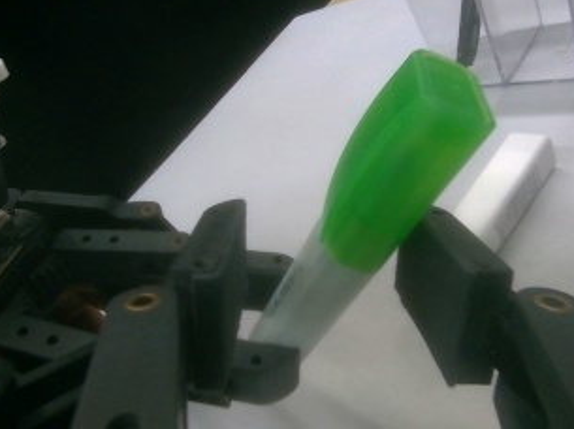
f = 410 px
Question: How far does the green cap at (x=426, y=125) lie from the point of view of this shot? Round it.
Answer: 7 cm

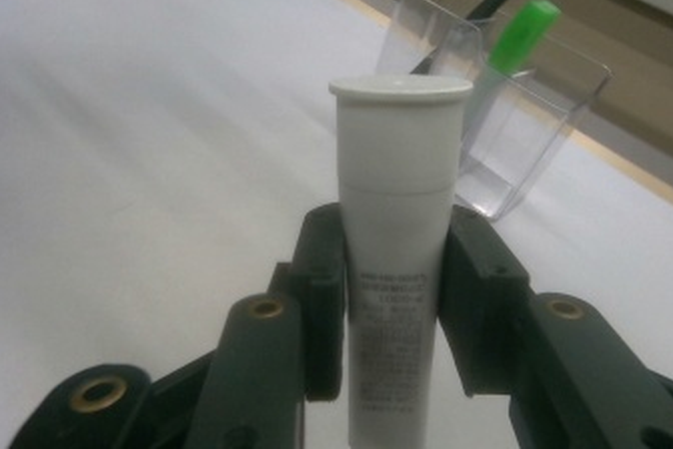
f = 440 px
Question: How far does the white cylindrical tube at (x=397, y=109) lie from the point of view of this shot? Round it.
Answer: 7 cm

